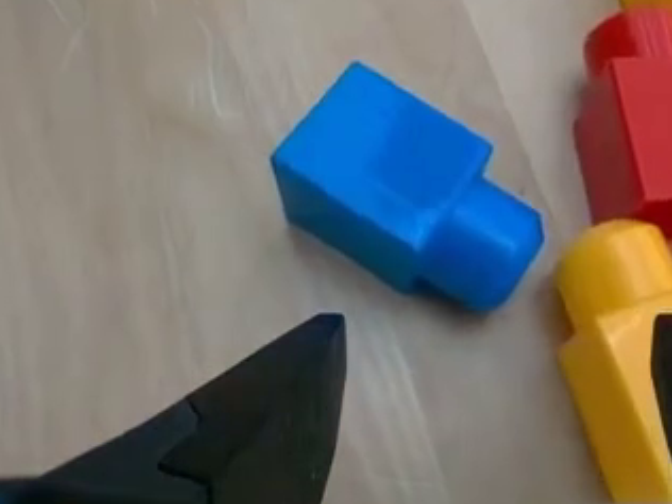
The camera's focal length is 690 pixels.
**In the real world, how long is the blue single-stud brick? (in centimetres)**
Estimated 5.9 cm.

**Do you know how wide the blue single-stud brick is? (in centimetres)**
4.0 cm wide.

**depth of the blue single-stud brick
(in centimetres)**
14.6 cm.

